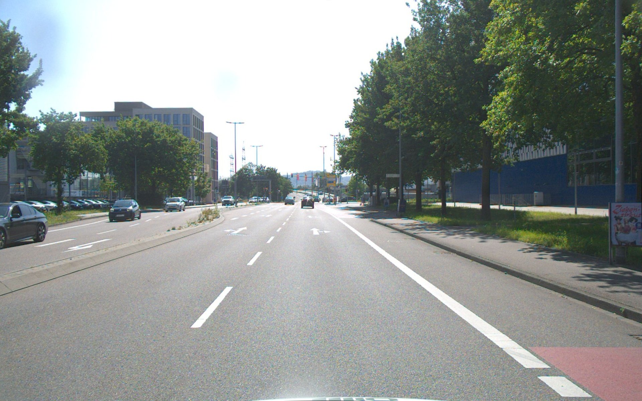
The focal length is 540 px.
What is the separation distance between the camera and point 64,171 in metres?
50.7

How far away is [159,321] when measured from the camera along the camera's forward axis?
21.9ft

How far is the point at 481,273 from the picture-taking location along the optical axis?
37.1ft

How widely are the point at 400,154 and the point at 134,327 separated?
4180 centimetres

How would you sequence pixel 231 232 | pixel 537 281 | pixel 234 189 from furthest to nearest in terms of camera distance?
pixel 234 189
pixel 231 232
pixel 537 281

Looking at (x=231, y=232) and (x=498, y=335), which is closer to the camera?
(x=498, y=335)

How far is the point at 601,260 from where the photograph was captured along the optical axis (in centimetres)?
1193

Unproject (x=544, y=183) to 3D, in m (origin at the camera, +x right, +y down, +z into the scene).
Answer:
(22.86, -1.37, 56.58)

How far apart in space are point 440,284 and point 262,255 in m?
5.95

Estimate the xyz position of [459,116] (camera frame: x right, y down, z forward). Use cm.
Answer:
(767, -442, 3115)

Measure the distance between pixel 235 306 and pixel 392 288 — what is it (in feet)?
9.71

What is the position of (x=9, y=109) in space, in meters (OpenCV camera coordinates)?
(-17.86, -4.72, 30.49)

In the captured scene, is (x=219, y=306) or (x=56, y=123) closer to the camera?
(x=219, y=306)

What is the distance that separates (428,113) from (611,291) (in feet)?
78.2

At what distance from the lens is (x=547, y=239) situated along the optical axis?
16045 mm

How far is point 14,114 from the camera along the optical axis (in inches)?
1275

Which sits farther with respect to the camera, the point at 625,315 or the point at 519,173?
the point at 519,173

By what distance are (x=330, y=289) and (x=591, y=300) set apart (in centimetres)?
411

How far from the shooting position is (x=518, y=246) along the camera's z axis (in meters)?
15.7

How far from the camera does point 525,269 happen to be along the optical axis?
441 inches

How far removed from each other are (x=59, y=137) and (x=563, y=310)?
48.6m

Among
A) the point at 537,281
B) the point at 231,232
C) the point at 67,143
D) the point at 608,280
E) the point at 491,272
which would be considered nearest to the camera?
the point at 608,280

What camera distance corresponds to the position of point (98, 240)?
804 inches
